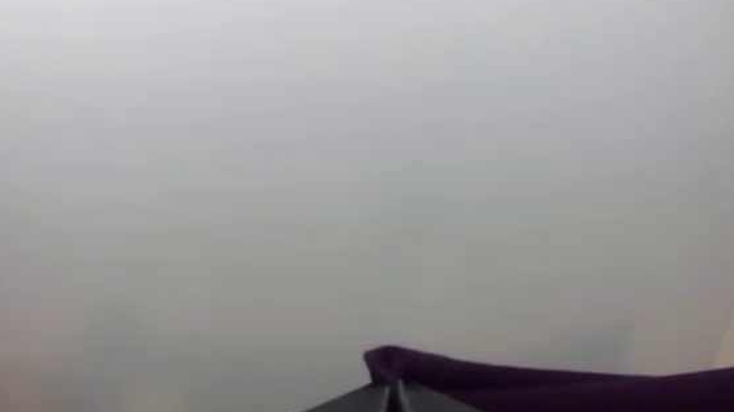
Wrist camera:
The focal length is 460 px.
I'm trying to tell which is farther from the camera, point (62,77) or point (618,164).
Point (618,164)
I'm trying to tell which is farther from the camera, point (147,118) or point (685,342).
Point (685,342)
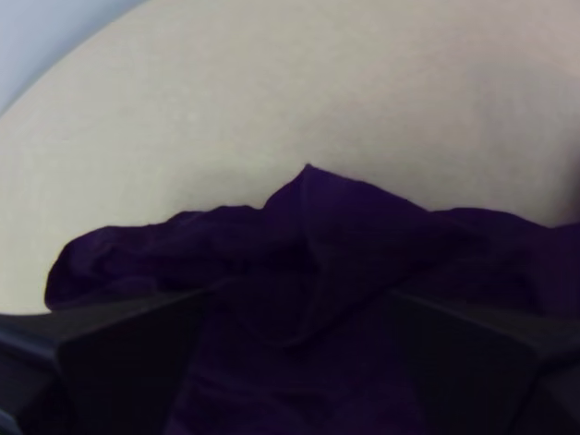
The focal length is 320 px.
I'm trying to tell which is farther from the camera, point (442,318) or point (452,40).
Point (452,40)
